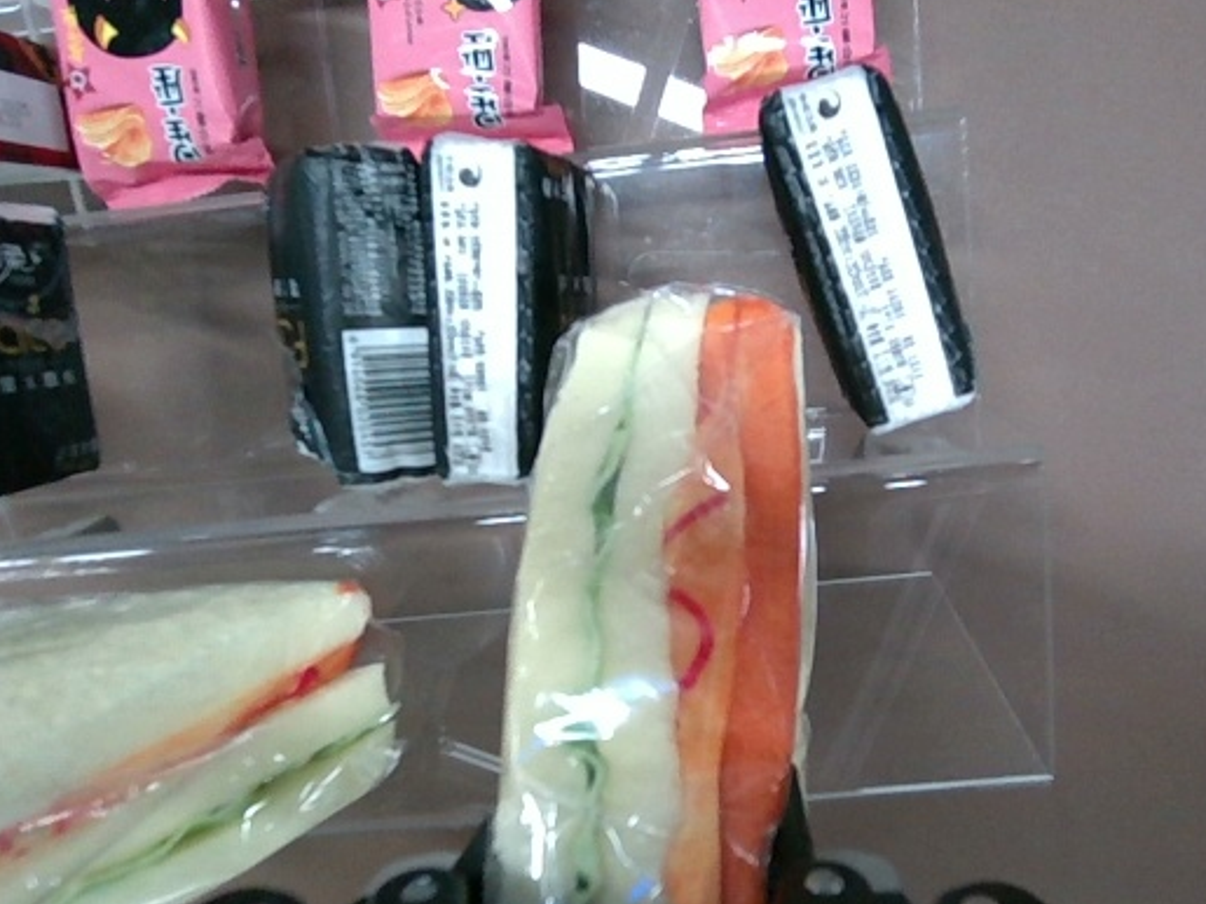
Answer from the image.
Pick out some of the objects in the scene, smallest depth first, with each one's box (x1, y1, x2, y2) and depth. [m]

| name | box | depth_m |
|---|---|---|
| black snack package | [761, 66, 977, 431] | 0.186 |
| black snack package | [424, 133, 595, 482] | 0.191 |
| black snack package | [269, 145, 436, 482] | 0.193 |

